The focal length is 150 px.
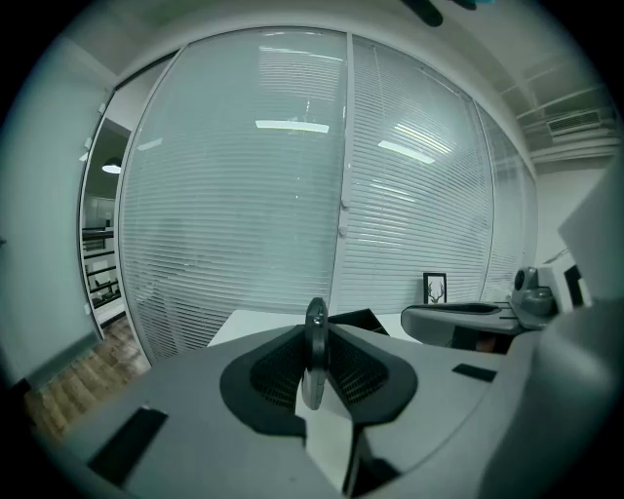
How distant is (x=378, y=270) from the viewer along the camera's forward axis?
1.880ft

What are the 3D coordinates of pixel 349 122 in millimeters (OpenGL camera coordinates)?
(137, 502, -458)

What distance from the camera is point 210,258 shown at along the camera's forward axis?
1.628 feet

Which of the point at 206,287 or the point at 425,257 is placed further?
the point at 425,257

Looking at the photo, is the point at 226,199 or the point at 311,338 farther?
the point at 226,199

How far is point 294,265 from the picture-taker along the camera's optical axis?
1.758 ft

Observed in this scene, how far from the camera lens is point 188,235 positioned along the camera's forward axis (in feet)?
1.551

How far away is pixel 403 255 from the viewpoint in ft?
1.896

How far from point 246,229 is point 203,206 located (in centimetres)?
19.9

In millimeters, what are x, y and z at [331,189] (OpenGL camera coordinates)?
(61, 224, -511)

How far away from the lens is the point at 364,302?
583 mm

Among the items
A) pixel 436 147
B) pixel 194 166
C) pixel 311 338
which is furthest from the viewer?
pixel 436 147

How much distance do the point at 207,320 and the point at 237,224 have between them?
1.452ft

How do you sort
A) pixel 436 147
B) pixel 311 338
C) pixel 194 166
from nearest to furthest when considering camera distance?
pixel 311 338 → pixel 194 166 → pixel 436 147

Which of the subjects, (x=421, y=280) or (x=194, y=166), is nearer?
(x=194, y=166)

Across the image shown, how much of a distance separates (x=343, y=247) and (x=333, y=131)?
1.491 feet

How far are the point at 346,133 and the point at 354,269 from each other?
20.83 inches

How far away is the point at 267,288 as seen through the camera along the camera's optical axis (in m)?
0.537

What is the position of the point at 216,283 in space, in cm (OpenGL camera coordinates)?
(-38.2, -12.7, -51.2)

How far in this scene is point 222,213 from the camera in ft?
1.573

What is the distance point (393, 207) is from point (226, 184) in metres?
0.650

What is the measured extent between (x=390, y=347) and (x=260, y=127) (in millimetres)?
691

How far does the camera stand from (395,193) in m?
0.538
